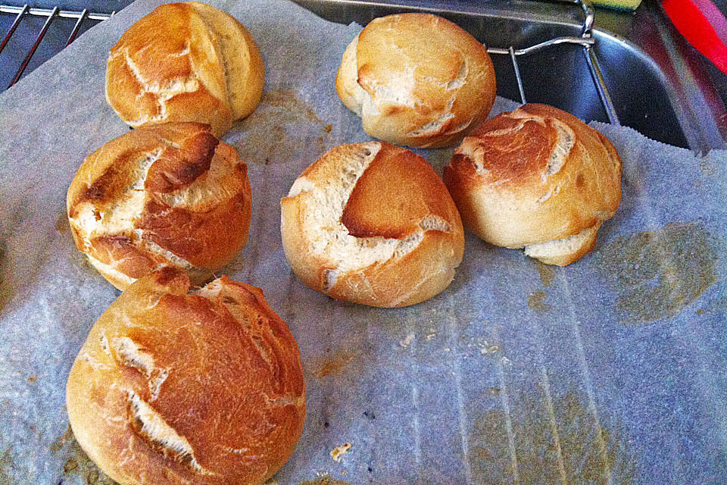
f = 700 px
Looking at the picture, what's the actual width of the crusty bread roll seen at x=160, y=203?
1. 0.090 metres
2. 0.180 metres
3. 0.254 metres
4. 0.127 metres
1
